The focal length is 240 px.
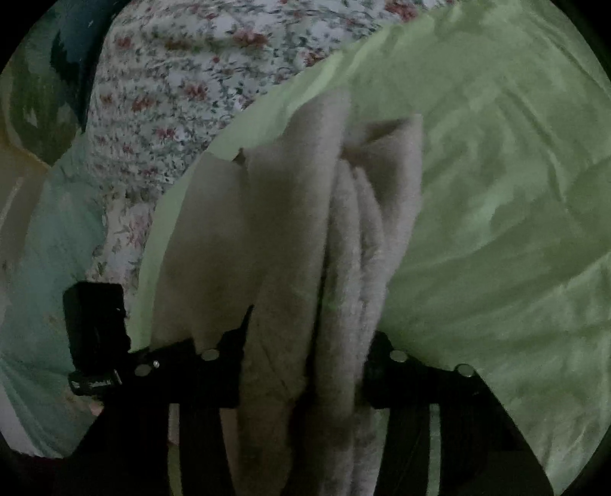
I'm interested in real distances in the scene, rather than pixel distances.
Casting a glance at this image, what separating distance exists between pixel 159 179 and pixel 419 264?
628 millimetres

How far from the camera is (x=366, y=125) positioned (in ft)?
0.466

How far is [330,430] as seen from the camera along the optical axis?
66 mm

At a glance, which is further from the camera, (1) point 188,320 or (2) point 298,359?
(1) point 188,320

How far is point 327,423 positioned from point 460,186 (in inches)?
4.89

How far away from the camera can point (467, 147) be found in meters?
0.096

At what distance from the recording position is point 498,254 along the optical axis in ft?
0.246

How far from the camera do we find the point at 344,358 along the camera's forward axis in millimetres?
78

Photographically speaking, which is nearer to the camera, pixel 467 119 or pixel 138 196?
pixel 467 119

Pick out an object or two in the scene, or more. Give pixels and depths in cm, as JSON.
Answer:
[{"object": "floral bedcover", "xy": [172, 76], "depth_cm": 25.6}, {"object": "bunched cream fleecy garment", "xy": [297, 229], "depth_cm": 9.9}]

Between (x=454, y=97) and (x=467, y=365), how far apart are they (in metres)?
0.154

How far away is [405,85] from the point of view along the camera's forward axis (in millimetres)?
137

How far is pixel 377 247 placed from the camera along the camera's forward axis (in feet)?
0.314

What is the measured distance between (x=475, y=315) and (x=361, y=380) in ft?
0.181

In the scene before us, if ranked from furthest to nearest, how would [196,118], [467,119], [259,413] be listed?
1. [196,118]
2. [467,119]
3. [259,413]

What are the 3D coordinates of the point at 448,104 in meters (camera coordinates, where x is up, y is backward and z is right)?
(0.094, -0.107, 0.094)

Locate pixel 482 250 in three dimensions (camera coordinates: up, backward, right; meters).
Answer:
(0.000, -0.081, 0.080)

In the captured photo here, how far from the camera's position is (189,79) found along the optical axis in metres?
0.269
